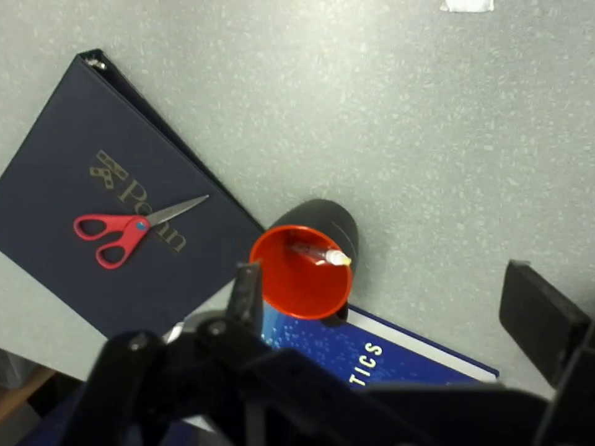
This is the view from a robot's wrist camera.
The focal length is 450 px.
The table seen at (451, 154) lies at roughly 38.8 centimeters from the camera.
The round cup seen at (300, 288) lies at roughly 42.1 centimeters from the camera.
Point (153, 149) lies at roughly 45.3 centimeters from the camera.
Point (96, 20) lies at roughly 43.9 centimeters from the camera.
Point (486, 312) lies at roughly 43.7 centimeters from the camera.
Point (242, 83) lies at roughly 42.0 centimeters from the camera.
